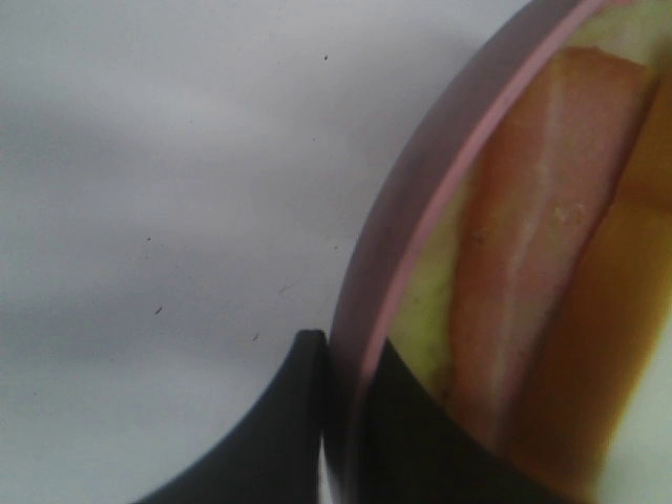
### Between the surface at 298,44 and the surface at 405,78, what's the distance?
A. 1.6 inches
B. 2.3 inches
B.

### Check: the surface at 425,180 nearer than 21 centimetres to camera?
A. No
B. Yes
B.

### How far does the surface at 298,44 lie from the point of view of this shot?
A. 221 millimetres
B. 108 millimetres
A.

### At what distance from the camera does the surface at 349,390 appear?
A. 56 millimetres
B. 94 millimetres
B.

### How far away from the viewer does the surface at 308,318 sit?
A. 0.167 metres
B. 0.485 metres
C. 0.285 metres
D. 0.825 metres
C.

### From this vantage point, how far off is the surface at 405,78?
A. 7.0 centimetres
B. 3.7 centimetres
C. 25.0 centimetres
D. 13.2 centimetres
C.

